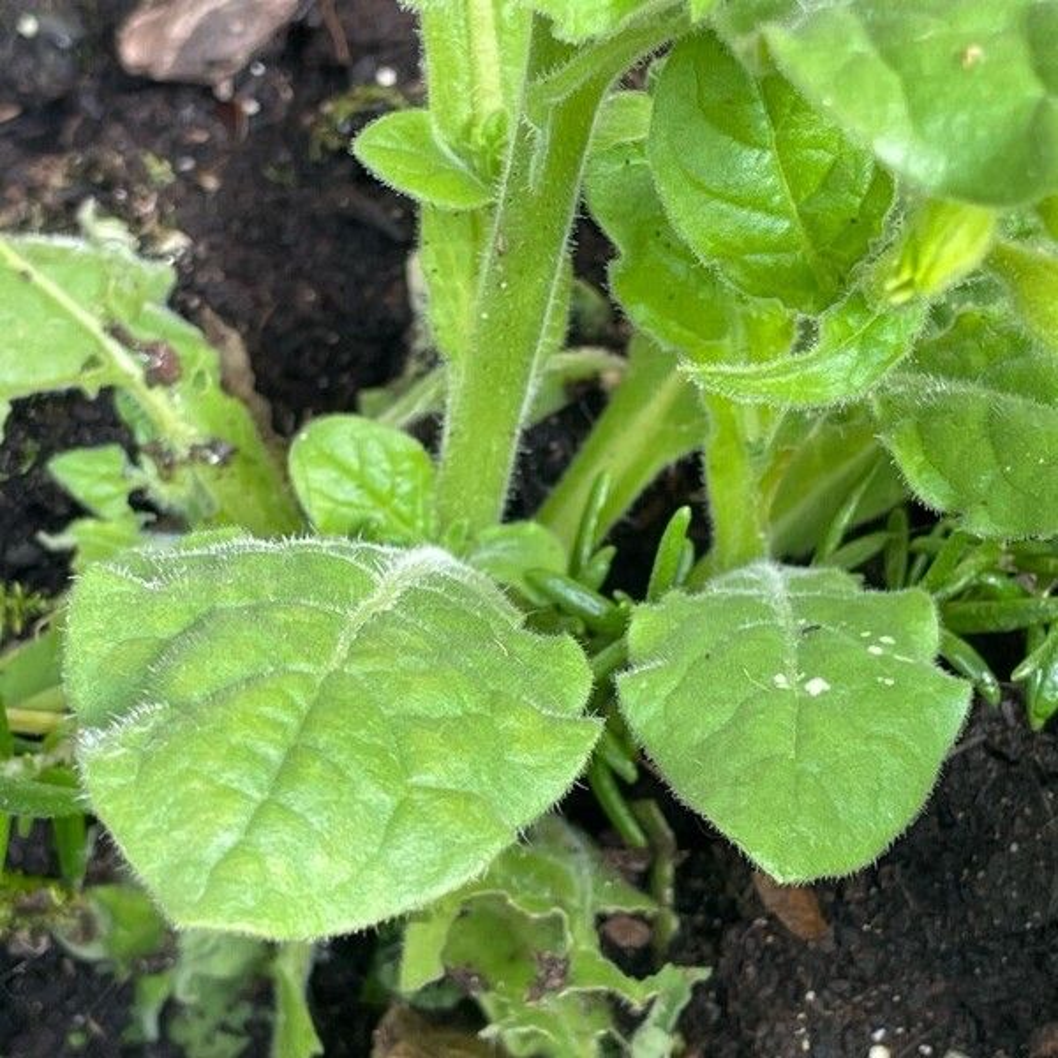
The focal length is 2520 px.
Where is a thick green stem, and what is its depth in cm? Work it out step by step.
Pixel: (515, 297)
Edge pixels: (462, 522), (565, 50)
Apparent size = sqrt((565 - 462)^2 + (522 - 50)^2) = 483 px
True size: about 6.5 cm
Distance from the camera = focal length * true size / apparent size = 2520 * 6.5 / 483 = 33.9 cm
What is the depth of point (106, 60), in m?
0.44
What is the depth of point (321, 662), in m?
0.30
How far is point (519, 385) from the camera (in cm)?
35.2
